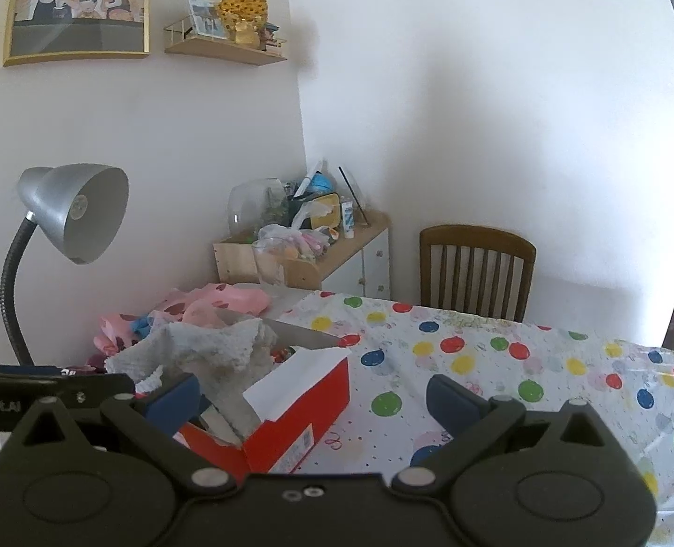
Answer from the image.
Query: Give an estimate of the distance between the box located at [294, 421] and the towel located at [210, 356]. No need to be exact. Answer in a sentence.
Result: My estimate is 5 inches.
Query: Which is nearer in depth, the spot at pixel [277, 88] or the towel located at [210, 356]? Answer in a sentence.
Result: Pretty sure it's the towel located at [210, 356].
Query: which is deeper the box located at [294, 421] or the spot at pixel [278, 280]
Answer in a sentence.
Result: The farther one is the spot at pixel [278, 280].
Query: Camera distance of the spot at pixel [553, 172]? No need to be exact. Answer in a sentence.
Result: It's 40 inches away.
